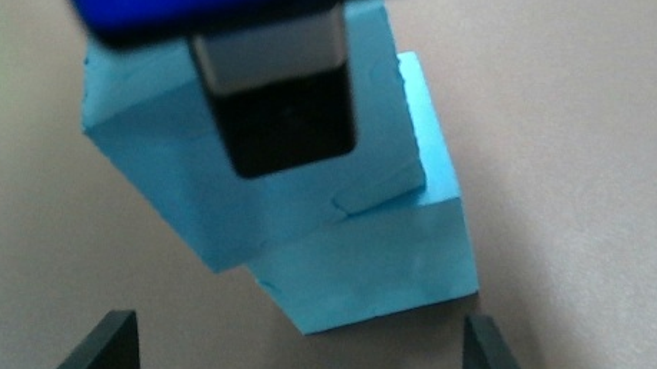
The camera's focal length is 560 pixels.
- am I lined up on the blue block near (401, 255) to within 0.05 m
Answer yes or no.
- Yes.
